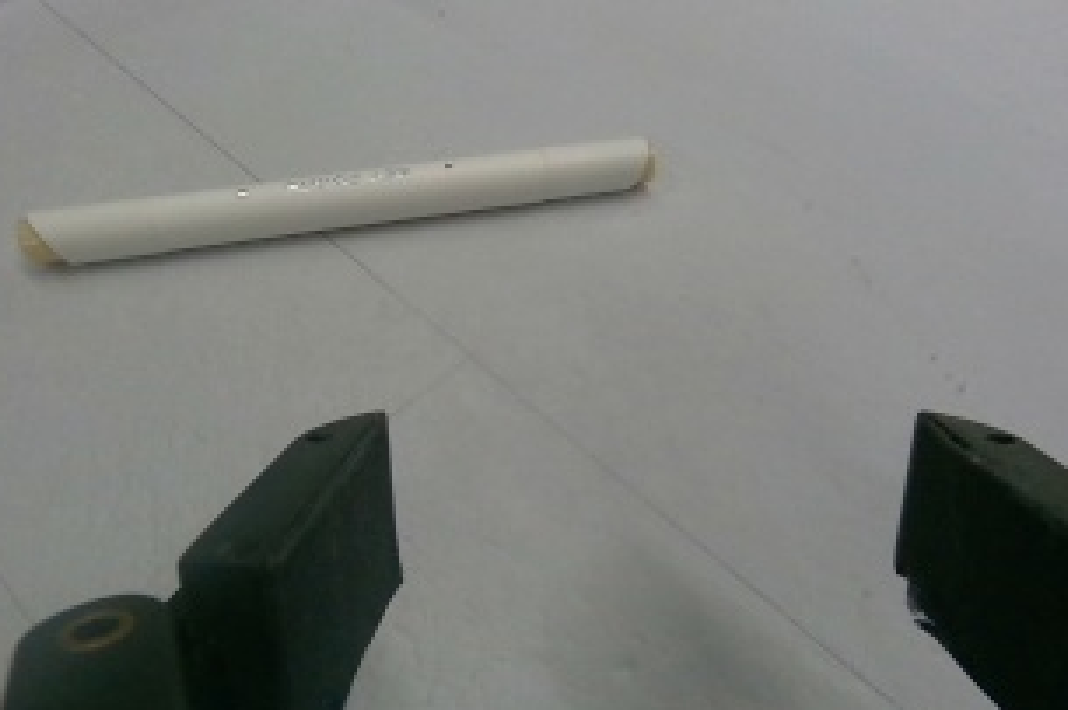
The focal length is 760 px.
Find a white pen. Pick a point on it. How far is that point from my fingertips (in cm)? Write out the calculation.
Where the fingertips would meet: at (640, 462), depth ≈ 11.2 cm
White pen: at (337, 197), depth ≈ 17.8 cm
Forward = object depth - fingertip depth = 17.8 - 11.2 = 6.6 cm
Right of the fingertips ≈ -6.6 cm
Down from the fingertips ≈ -5.8 cm
Distance = √(forward² + right² + down²) = √(6.6² + (-6.6)² + (-5.8)²) = 11.0 cm
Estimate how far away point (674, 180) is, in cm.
20.3
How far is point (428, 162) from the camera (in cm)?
20.2
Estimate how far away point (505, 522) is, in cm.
14.6
